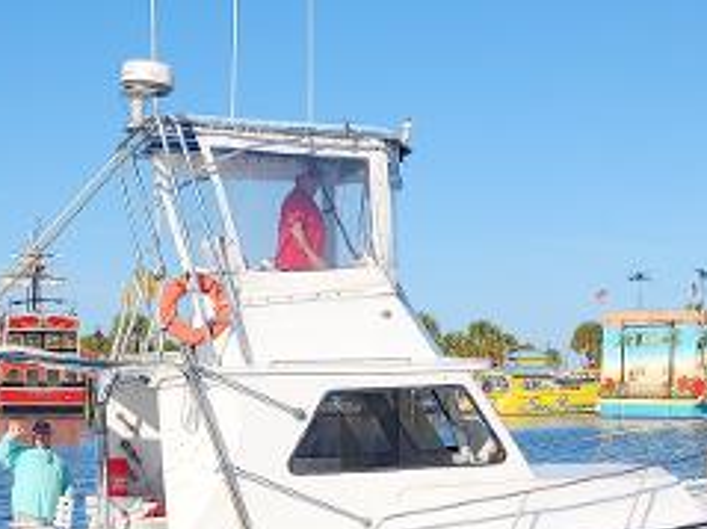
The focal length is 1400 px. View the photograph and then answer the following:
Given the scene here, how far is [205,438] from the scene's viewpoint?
41.8 ft

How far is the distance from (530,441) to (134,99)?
47901mm

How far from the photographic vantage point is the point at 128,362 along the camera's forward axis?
538 inches

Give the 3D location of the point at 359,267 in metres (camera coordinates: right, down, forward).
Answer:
(0.05, 0.03, 13.86)

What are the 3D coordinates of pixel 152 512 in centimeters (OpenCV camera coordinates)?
(-199, 245, 1360)

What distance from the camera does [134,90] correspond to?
12.8m

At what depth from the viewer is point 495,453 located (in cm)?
1360

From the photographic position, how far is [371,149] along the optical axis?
14.0 metres

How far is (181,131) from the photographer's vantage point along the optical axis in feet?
43.3

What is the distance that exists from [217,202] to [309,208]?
0.99 m

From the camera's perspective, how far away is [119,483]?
14250 mm

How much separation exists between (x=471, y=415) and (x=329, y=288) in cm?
185

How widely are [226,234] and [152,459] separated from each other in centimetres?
258

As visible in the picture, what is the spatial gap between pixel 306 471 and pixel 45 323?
60.5 meters

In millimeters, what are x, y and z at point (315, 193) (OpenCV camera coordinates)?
(-389, -703, 13936)

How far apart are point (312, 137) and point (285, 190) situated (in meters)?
0.58

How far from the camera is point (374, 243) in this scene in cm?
1399

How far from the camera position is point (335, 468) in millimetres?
12998
